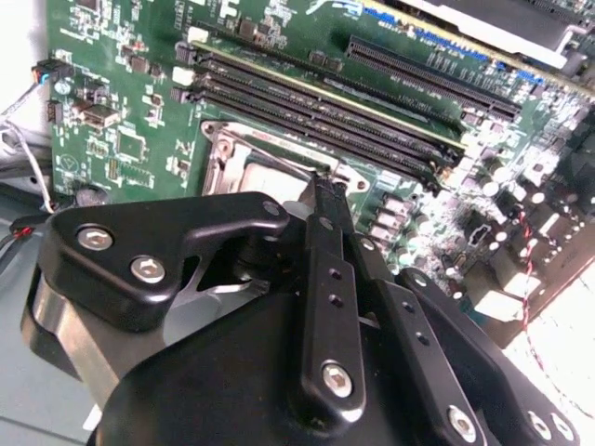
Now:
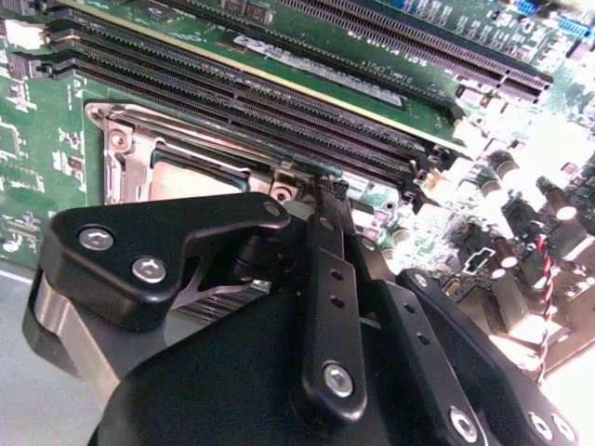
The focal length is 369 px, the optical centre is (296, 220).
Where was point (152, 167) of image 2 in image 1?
[244, 168]
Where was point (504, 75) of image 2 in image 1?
[491, 104]
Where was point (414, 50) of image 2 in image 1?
[432, 88]
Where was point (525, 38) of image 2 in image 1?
[503, 82]
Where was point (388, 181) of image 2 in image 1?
[414, 177]
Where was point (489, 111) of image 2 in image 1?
[482, 128]
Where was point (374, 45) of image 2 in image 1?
[407, 86]
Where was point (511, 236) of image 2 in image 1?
[502, 218]
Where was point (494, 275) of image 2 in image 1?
[490, 247]
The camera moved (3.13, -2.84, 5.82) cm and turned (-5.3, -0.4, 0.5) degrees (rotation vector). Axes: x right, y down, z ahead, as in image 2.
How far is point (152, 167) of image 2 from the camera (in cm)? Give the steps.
In image 1: (244, 168)
Lens distortion: small
Without the rotation = (244, 168) rotated by (5.3, 0.4, -0.5) degrees = (245, 133)
Parallax in x = 245 - 152 = 93 px
Pixels from centre = 245 - 296 = -51 px
Depth = (focal length × move right - pixels from centre × move ahead) / parallax = (369 × 3.13 - (-51) × 5.82) / 93 = (1154.97 - (-296.82)) / 93 = 1451.79 / 93 = 15.6 cm
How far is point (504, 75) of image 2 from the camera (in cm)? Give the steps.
In image 1: (491, 104)
Lens distortion: small
Without the rotation = (491, 104) rotated by (5.3, 0.4, -0.5) degrees = (500, 63)
Parallax in y = 63 - 75 = -12 px
Pixels from centre = 63 - 220 = -157 px
Depth = (focal length × move down - pixels from centre × move ahead) / parallax = (369 × (-2.84) - (-157) × 5.82) / (-12) = (-1047.96 - (-913.74)) / (-12) = -134.22 / (-12) = 11.2 cm
